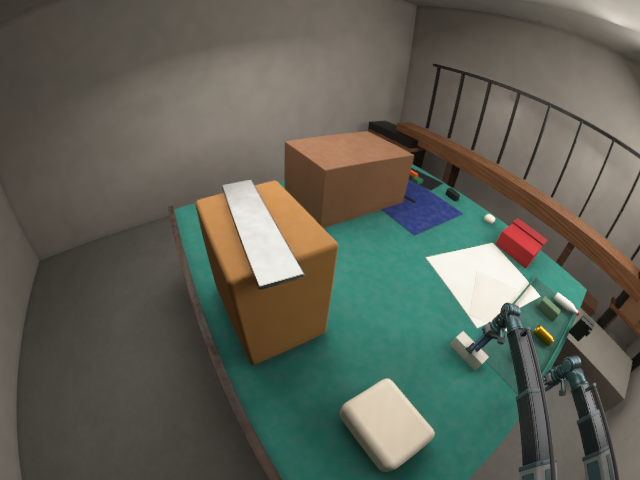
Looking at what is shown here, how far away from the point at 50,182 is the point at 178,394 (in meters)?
2.539

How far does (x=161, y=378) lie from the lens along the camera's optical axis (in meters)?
1.570

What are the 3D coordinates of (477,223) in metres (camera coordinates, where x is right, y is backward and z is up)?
(1.248, -1.977, 0.131)

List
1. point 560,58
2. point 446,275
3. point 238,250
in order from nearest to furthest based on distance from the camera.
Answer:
1. point 238,250
2. point 446,275
3. point 560,58

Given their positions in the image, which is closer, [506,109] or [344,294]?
[344,294]

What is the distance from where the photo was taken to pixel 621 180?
158.3 cm

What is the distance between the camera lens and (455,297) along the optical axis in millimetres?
1379

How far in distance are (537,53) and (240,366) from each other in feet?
12.535

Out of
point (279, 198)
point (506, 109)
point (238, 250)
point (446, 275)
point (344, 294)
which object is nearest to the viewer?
point (238, 250)

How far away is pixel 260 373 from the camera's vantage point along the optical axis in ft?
3.333

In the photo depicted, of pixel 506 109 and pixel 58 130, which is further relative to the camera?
pixel 506 109

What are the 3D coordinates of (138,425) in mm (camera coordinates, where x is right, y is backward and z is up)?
(-1181, -1268, -1207)

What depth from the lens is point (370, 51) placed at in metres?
3.097

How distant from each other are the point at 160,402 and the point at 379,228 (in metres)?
1.900

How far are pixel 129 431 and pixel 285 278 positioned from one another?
1.698 m

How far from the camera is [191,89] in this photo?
92.74 inches

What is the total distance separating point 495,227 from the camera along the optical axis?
1958 millimetres

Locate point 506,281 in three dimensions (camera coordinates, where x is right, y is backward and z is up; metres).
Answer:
(1.175, -1.481, -0.261)

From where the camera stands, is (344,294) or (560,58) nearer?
(344,294)

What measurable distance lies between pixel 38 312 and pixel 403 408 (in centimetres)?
320.8

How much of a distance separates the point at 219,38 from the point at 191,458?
11.387 ft

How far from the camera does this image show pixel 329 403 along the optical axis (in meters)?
0.938

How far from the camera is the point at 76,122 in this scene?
5.989 feet
